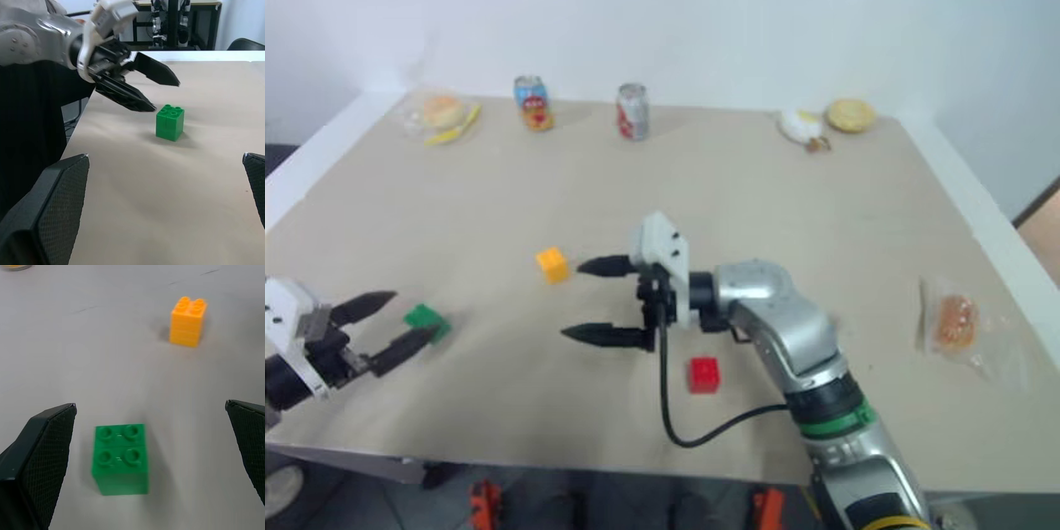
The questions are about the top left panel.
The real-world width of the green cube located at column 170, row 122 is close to 4 cm.
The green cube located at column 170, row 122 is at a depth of 29 cm.
